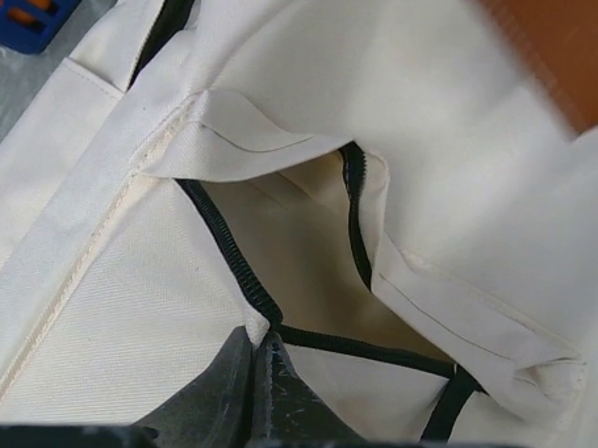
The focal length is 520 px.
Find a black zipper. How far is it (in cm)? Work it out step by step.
Location: (354, 172)
Edge pixels: (351, 142), (367, 287)
Size in pixels = sqrt((367 - 351)^2 + (287 - 142)^2) = 146 px
Physical size: about 6.3 cm
Depth = focal length * physical size / size in pixels = 520 * 6.3 / 146 = 22.4 cm
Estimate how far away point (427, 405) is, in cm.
19.7
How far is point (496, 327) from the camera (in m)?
0.223
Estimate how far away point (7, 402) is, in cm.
18.0
